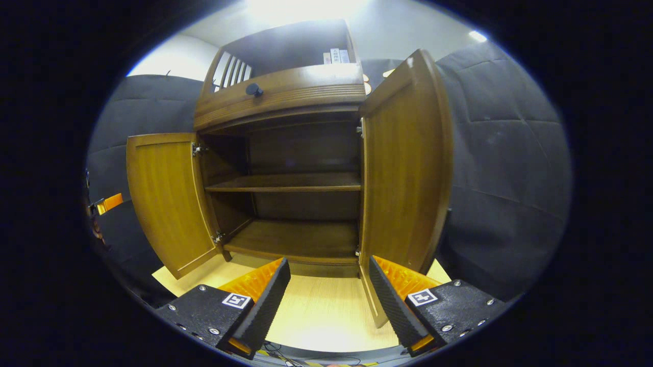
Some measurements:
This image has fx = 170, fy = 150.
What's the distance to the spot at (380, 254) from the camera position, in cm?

Around 28.5 cm.

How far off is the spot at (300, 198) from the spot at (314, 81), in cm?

approx 56.8 cm

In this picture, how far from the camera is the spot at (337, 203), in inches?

29.6 in from the camera.

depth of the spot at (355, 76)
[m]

0.318 m from the camera.

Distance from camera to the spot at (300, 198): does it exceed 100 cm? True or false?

false

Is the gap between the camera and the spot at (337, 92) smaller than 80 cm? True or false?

true

